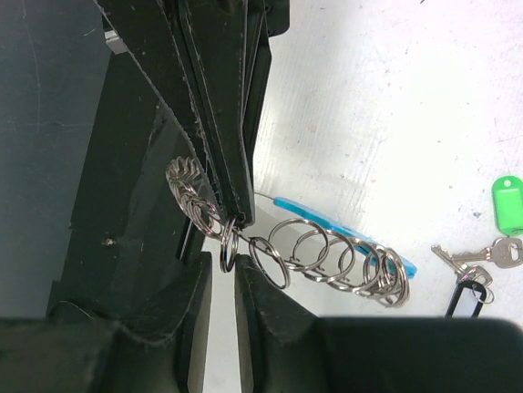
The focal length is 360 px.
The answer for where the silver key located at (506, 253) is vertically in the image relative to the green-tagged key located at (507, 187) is down.
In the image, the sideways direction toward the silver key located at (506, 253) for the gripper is right.
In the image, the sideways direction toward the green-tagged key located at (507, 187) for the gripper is right.
